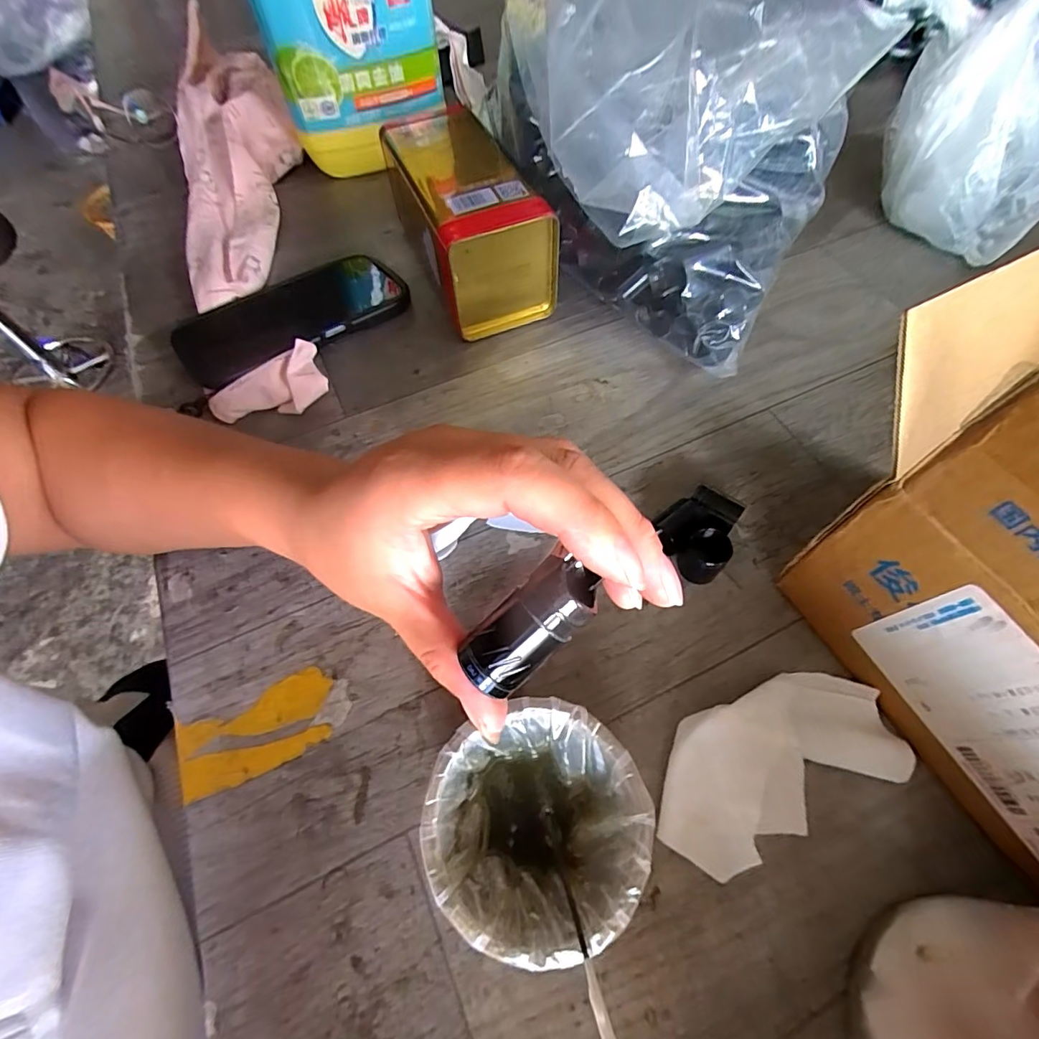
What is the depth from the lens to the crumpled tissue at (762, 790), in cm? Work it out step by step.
Opposite edges: (657, 829), (877, 704)
Physical span across the line of sight ≈ 11.7 cm
Span in the image = √((877 - 657)² + (829 - 704)²) = 253 px
Focal length ≈ 490 px
Depth = focal length × physical span / span in the image = 490 × 11.7 / 253 = 22.7 cm
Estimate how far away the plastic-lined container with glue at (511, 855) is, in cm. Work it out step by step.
Opposite edges: (536, 697), (536, 973)
Physical span across the line of sight ≈ 11.5 cm
Span in the image = 973 - 697 = 276 px
Depth = focal length × physical span / span in the image = 490 × 11.5 / 276 = 20.4 cm
